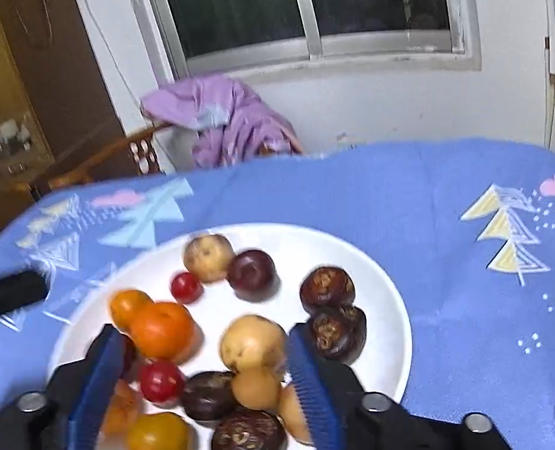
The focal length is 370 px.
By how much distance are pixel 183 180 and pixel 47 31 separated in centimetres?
95.8

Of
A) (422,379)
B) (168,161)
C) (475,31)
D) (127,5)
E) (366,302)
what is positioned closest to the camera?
(422,379)

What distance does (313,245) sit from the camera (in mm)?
313

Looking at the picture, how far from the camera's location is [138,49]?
1.193 m

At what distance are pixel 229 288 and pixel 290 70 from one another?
1094mm

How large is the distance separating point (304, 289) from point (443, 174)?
0.255 m

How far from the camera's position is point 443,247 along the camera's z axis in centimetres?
31.9

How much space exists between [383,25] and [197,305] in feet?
4.093

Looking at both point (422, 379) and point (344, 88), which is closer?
point (422, 379)

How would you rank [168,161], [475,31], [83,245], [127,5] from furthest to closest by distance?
1. [168,161]
2. [127,5]
3. [475,31]
4. [83,245]

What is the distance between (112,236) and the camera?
1.396 feet

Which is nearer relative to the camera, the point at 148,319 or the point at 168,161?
the point at 148,319

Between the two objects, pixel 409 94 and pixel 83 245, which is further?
pixel 409 94

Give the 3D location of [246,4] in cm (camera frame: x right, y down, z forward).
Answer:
(-7.9, -82.8, 120.0)

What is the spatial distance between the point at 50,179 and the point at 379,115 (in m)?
1.116

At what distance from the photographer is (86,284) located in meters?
0.357

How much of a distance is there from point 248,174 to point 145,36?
3.395 feet

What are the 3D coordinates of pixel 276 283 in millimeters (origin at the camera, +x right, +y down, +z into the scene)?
(0, 49, 311)

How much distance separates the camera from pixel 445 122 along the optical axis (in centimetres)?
117.9

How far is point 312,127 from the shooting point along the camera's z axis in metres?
1.295

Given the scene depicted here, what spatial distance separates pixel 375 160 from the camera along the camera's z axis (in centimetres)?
46.2

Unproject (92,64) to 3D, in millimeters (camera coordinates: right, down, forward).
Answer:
(-681, -634, 1186)

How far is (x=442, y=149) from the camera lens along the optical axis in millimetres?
462
